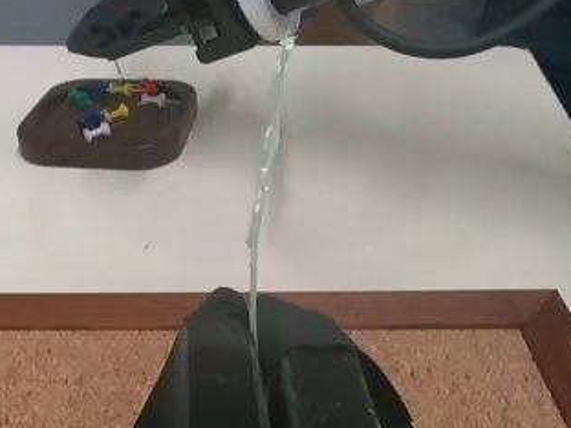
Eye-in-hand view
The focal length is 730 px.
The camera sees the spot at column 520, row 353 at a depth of 9.3 in.
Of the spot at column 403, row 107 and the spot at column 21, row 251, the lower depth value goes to the spot at column 21, row 251.
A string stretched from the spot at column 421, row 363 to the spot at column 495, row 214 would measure 4.3 in.
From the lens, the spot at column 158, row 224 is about 12.1 in away.
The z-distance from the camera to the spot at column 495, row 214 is 12.5 in.
